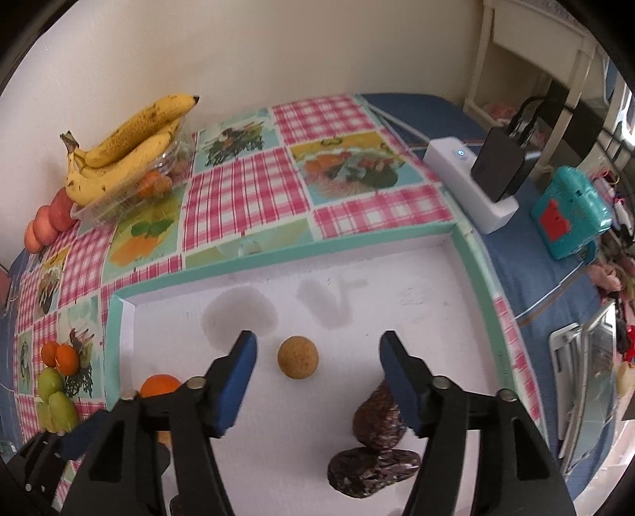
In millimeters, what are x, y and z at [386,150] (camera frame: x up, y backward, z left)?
(142, -250, -81)

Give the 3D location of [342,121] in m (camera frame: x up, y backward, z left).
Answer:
(0.205, -0.282, -0.035)

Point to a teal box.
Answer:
[572, 214]

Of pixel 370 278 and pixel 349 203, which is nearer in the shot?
pixel 370 278

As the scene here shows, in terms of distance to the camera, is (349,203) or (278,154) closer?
(349,203)

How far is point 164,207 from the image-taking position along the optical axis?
0.23m

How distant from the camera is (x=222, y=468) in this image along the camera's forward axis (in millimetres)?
123

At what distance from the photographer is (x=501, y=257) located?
7.13 inches

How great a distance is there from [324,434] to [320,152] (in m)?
0.27

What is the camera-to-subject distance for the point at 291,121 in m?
0.29

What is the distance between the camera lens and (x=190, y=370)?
0.16m

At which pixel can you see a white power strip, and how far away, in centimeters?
(468,187), 19.2 centimeters

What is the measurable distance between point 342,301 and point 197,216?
162 mm

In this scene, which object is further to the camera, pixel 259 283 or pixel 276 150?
pixel 276 150

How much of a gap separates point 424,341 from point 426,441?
73 mm

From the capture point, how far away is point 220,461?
12.5cm

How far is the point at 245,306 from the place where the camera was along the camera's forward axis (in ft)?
0.58

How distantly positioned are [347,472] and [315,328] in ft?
0.32

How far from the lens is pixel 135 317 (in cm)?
17.7
